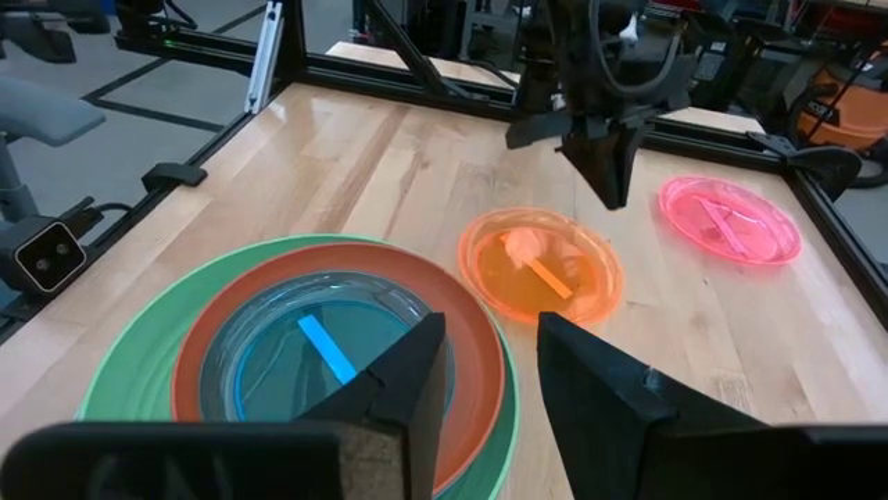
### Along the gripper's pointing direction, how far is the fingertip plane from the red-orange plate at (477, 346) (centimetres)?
16.8 centimetres in the pointing direction.

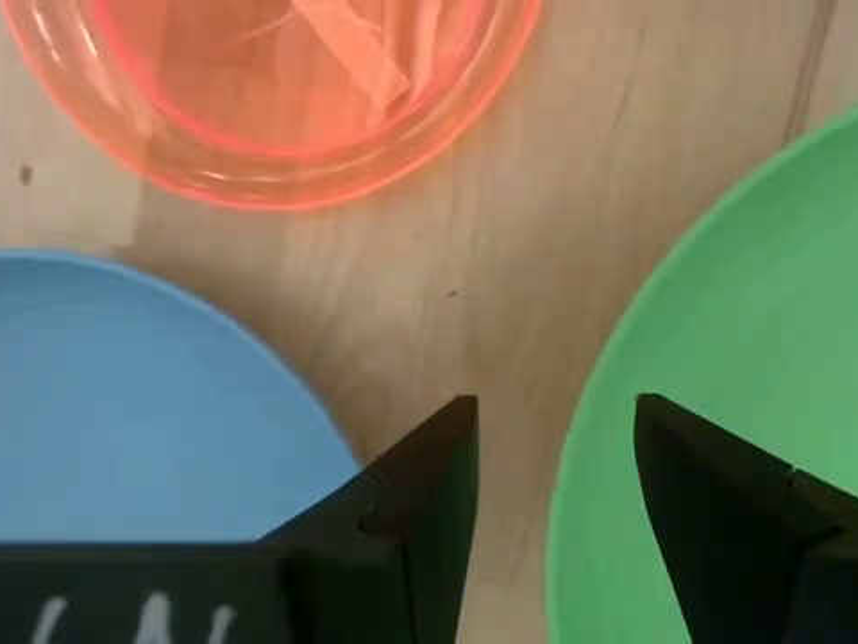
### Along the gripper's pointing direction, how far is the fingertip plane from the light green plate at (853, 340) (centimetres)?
6.2 centimetres in the pointing direction.

